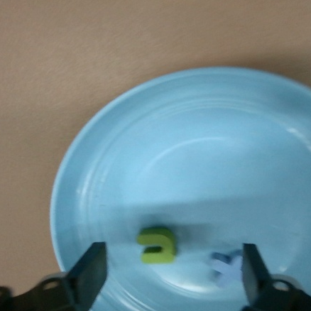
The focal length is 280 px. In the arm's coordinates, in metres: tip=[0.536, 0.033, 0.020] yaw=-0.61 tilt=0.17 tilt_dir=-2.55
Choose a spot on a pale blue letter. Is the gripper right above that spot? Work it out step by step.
Pale blue letter: at (225, 267)
Spot straight below the gripper: (177, 244)
Offset right in the picture ≈ 0.031 m
Offset up in the picture ≈ -0.015 m
Picture right, in the arm's axes = (cos(yaw), sin(yaw)) = (cos(-0.61), sin(-0.61)) = (0.820, -0.573)
Picture up, in the arm's axes = (-sin(yaw), cos(yaw)) = (0.573, 0.820)
Move = offset right × picture right + offset up × picture up = 0.031 × (0.820, -0.573) + (-0.015) × (0.573, 0.820) = (0.017, -0.030) m
Goal = tip + move = (0.536, 0.033) + (0.017, -0.030) = (0.553, 0.003) m
Length of the move = √(0.017² + (-0.030)²) = 0.034 m
Lined up (within 0.02 m)? 0.034 ≥ 0.02, so no
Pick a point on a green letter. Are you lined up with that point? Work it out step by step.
Green letter: at (158, 244)
Spot straight below the gripper: (177, 244)
Offset right in the picture ≈ -0.013 m
Offset up in the picture ≈ 0.002 m
Picture right, in the arm's axes = (cos(yaw), sin(yaw)) = (cos(-0.61), sin(-0.61)) = (0.820, -0.573)
Picture up, in the arm's axes = (-sin(yaw), cos(yaw)) = (0.573, 0.820)
Move = offset right × picture right + offset up × picture up = -0.013 × (0.820, -0.573) + 0.002 × (0.573, 0.820) = (-0.010, 0.009) m
Goal = tip + move = (0.536, 0.033) + (-0.010, 0.009) = (0.526, 0.042) m
Length of the move = √((-0.010)² + 0.009²) = 0.013 m
Lined up (within 0.02 m)? 0.013 < 0.02, so yes
